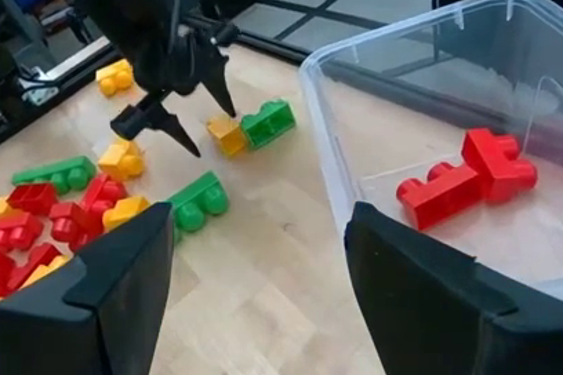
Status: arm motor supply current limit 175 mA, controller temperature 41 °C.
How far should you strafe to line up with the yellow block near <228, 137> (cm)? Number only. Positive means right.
-0.2
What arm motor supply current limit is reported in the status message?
175 mA
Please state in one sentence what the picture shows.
The picture shows robotic grippers above a wooden surface with colourful toy blocks and a clear plastic container.
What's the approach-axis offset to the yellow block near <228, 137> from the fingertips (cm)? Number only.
42.3
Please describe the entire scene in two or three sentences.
Red, yellow and green toy building blocks lie on a light wooden surface, beside a clear plastic container with red blocks inside it. A black robotic gripper reaches in from the top of the view, and two dark gripper fingers appear in the foreground. Dark framing and other items are partly visible in the background.
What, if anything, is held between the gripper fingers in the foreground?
The foreground gripper fingers are not holding anything.
